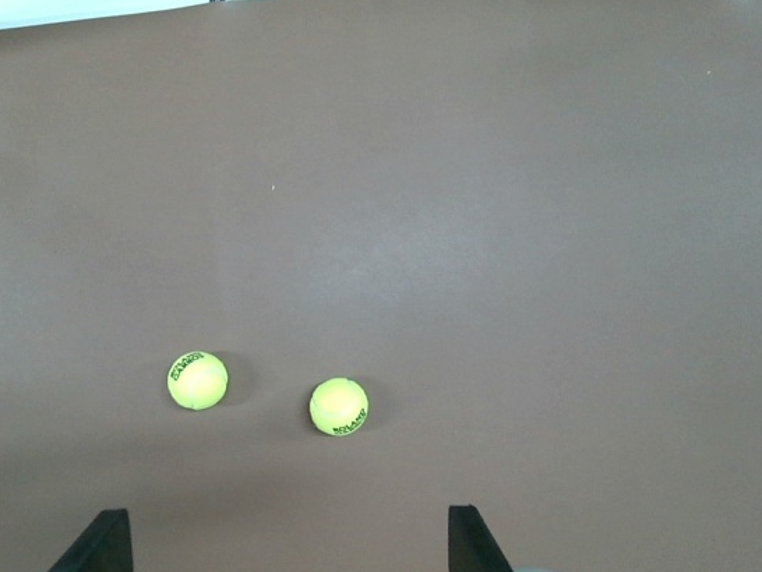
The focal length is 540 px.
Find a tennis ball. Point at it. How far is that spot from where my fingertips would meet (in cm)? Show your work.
Where the fingertips would meet: at (290, 516), depth ≈ 16.4 cm
Tennis ball: at (197, 380), depth ≈ 60.6 cm
Forward = object depth - fingertip depth = 60.6 - 16.4 = 44.2 cm
Right of the fingertips ≈ -13.3 cm
Down from the fingertips ≈ 0.7 cm
Total distance = √(forward² + right² + down²) = √(44.2² + (-13.3)² + 0.7²) = 46.2 cm
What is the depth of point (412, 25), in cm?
67.7
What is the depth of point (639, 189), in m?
0.678
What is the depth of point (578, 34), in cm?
68.0
